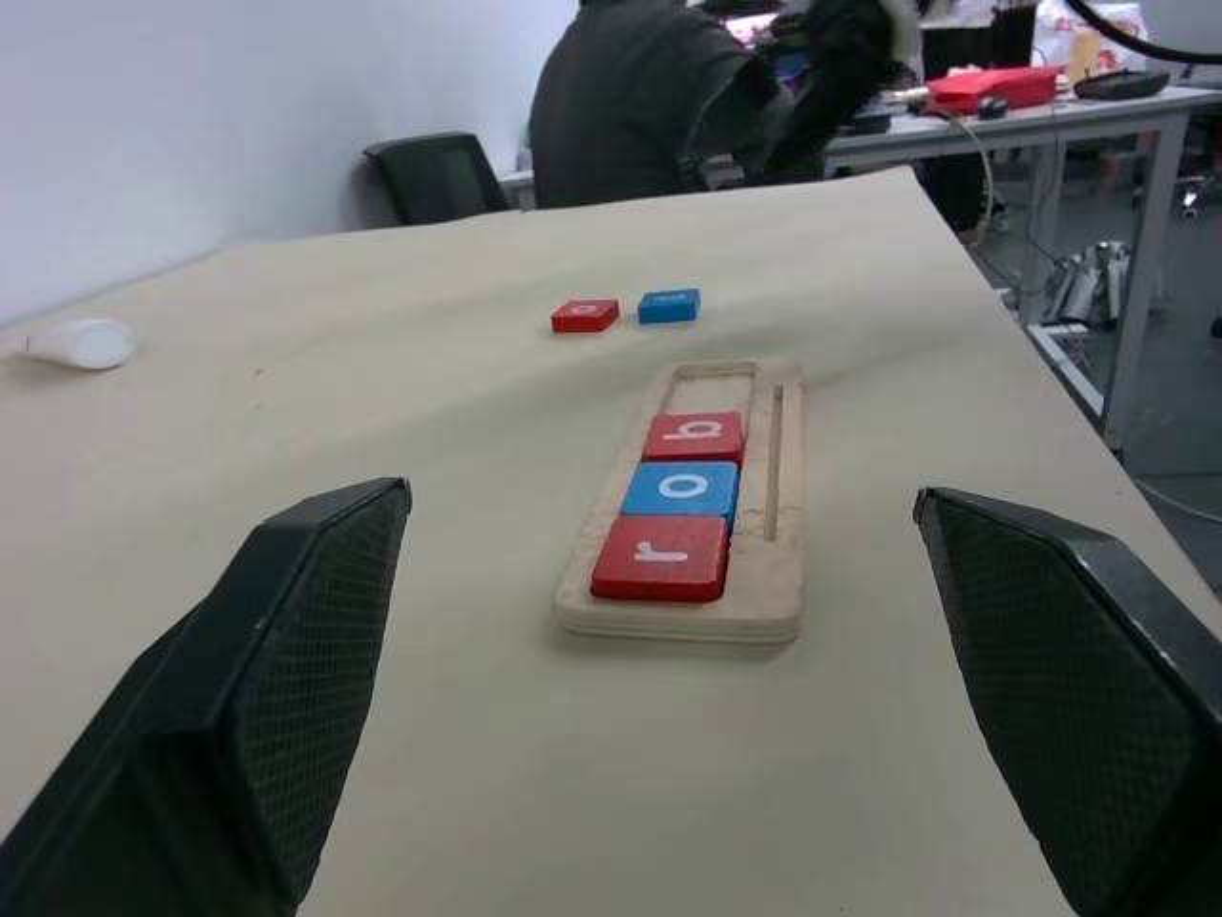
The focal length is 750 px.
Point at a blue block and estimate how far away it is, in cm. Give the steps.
Pixel: (669, 488)
Edges: (631, 485), (735, 493)
Size in the image = sqrt((735 - 631)**2 + (493 - 485)**2) = 104 px
True size ~ 3.2 cm
Distance = focal length * true size / size in the image = 750 * 3.2 / 104 = 23.1 cm
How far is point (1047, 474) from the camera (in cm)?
22.5
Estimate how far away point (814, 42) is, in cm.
31.9
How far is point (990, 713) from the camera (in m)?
0.08
